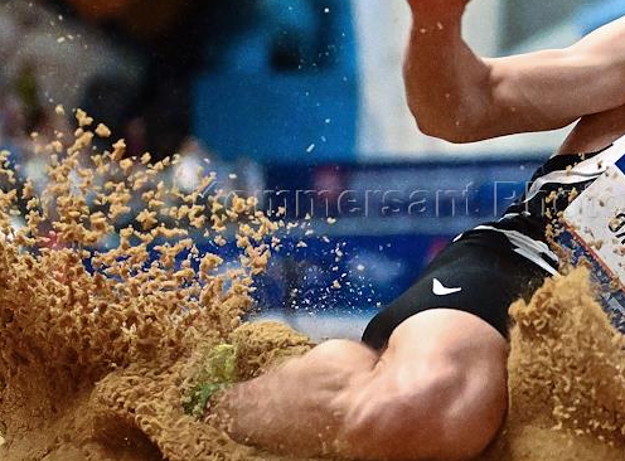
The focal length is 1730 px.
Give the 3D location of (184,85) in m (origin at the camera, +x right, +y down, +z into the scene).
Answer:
(-1.32, -1.51, 17.99)

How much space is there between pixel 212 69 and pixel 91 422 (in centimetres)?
1804

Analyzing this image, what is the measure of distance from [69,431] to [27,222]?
1.20 ft

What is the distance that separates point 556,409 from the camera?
2365 millimetres

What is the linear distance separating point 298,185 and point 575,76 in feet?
32.7

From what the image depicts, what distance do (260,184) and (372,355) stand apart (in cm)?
1014

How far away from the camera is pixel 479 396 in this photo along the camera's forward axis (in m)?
2.29

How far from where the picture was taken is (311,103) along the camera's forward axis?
15.3 meters

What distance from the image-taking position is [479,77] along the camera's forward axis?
253 cm

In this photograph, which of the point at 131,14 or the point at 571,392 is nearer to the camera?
the point at 571,392

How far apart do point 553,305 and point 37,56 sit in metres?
15.1

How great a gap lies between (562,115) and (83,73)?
1220cm

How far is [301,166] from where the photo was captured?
1304cm

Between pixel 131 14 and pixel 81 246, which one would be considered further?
pixel 131 14

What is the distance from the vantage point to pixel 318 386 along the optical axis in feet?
7.73

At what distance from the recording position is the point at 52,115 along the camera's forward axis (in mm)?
14583

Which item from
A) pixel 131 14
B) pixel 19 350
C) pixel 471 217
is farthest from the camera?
pixel 131 14

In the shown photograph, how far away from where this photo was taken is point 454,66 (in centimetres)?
248

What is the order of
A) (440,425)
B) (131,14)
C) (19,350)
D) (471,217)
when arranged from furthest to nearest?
(131,14) > (471,217) > (19,350) > (440,425)

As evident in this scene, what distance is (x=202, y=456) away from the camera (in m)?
2.35

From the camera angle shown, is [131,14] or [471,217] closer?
[471,217]

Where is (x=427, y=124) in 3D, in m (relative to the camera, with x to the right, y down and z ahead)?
(0.17, -0.16, 2.56)

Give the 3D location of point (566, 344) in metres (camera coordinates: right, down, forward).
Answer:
(0.34, 0.15, 2.32)
